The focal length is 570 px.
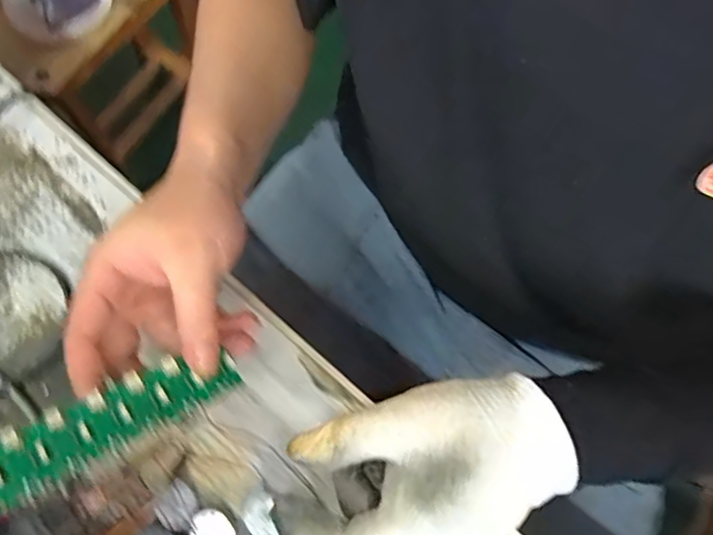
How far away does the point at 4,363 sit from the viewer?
0.336 meters

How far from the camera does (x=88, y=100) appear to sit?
103.6cm

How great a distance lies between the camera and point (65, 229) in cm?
37.0

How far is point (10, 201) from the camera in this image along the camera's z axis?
36.8 centimetres

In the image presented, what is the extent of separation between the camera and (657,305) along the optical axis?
0.348 meters

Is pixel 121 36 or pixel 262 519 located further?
pixel 121 36

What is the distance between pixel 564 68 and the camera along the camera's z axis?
269 millimetres

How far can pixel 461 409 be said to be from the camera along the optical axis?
26.3 centimetres

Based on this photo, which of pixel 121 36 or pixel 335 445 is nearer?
pixel 335 445

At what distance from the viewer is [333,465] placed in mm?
267

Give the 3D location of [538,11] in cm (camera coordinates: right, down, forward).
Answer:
(7.7, -10.9, 25.8)

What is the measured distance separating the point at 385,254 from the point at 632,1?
0.270 meters

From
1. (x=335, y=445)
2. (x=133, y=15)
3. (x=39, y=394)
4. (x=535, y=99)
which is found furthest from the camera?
(x=133, y=15)

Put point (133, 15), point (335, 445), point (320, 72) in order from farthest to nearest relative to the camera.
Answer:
point (133, 15) > point (320, 72) > point (335, 445)

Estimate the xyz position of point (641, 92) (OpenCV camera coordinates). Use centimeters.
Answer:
(11.8, -7.2, 25.3)

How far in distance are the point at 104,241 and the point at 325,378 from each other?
14.9cm

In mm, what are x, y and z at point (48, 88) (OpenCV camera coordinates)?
(-413, -240, 748)

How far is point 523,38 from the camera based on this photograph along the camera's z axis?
27.0 cm

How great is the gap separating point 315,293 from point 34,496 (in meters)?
0.278

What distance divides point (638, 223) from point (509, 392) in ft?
0.372

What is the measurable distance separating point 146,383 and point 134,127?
2.838 ft

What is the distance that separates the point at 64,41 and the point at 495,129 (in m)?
0.677

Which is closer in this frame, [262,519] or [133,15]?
[262,519]
